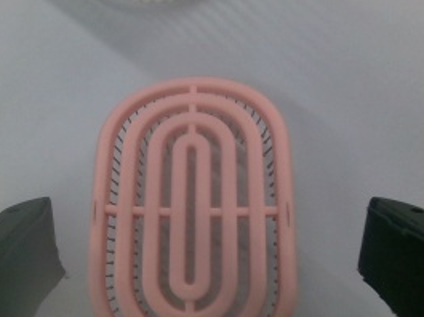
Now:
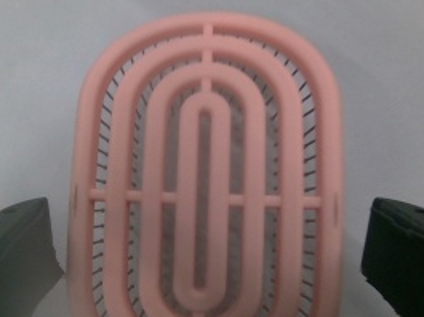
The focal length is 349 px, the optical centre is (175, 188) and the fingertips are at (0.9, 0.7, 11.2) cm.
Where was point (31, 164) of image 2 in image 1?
[55, 194]
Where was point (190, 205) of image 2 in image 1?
[181, 217]
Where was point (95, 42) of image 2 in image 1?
[108, 101]
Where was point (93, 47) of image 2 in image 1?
[106, 105]
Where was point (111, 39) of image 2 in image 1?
[120, 98]
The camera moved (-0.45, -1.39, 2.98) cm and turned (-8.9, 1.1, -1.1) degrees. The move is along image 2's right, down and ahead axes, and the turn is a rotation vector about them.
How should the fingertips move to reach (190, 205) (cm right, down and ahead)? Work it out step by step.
Same point in image 1: (181, 217)
Lens distortion: small
Without the rotation = (181, 217) rotated by (8.9, -1.1, 1.1) degrees = (174, 163)
Shift in y = 163 - 205 = -42 px
Pixels from centre = 163 - 188 = -25 px
Depth = (focal length · move down - pixels from centre · move ahead) / shift = (349 · (-1.39) - (-25) · 2.98) / (-42) = (-485.11 - (-74.5)) / (-42) = -410.61 / (-42) = 9.8 cm
Right of the camera = (x - centre x) · depth / focal length = (190 - 175) · 9.8 / 349 = 0.4 cm
Down from the camera = (y - centre y) · depth / focal length = (205 - 188) · 9.8 / 349 = 0.5 cm
From the fingertips = (right, down, depth) - fingertips = (0.4, 0.5, 9.8) - (0.9, 0.7, 11.2) = (-0.5, -0.2, -1.4) cm
Between the fingers? yes
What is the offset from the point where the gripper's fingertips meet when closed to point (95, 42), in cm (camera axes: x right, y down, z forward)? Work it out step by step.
Same point in image 1: (108, 101)
Lens distortion: small
Without the rotation = (108, 101) rotated by (8.9, -1.1, 1.1) degrees = (100, 39)
Shift in x = 100 - 95 = 5 px, too small to triangulate
Depth ≈ 13.6 cm
Right of the camera = (x - centre x) · depth / focal length = (95 - 175) · 13.6 / 349 = -3.1 cm
Down from the camera = (y - centre y) · depth / focal length = (42 - 188) · 13.6 / 349 = -5.7 cm
From the fingertips = (right, down, depth) - fingertips = (-3.1, -5.7, 13.6) - (0.9, 0.7, 11.2) = (-4.0, -6.4, 2.4) cm
Between the fingers? no
